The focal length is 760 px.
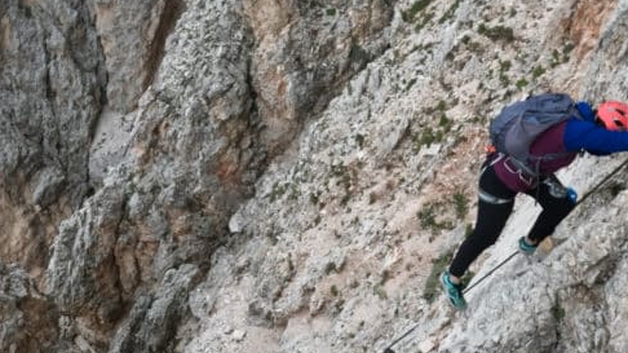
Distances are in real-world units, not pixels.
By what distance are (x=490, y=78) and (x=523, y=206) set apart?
175 inches

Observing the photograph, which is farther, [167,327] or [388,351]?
[167,327]

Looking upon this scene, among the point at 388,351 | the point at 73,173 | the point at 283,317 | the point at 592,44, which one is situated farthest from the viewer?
the point at 73,173

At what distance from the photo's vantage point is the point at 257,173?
20154mm

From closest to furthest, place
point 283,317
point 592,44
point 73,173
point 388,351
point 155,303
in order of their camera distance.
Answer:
point 388,351 < point 592,44 < point 283,317 < point 155,303 < point 73,173

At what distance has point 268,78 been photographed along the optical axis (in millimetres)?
20004

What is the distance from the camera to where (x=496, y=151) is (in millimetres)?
8742

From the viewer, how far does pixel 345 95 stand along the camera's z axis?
61.2 ft

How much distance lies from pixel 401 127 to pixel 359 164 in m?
1.22

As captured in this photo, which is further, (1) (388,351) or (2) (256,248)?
(2) (256,248)

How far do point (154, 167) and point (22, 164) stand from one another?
1102cm

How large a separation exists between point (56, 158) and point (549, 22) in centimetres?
2118

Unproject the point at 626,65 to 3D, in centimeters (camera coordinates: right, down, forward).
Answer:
(418, -148, 1037)

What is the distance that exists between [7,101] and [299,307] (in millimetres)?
19142

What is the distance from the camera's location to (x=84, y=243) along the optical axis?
19.6m

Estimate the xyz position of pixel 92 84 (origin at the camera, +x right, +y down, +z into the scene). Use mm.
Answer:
(-9026, -3723, 30660)

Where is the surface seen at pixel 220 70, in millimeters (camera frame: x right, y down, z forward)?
(-2506, -2814, 20199)

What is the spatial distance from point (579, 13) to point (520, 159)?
6.81m

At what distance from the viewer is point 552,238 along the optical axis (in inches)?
360

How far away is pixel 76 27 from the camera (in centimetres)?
3055

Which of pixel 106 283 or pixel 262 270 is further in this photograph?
pixel 106 283

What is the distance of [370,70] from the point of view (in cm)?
1836

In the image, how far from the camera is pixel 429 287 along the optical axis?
11.9 m
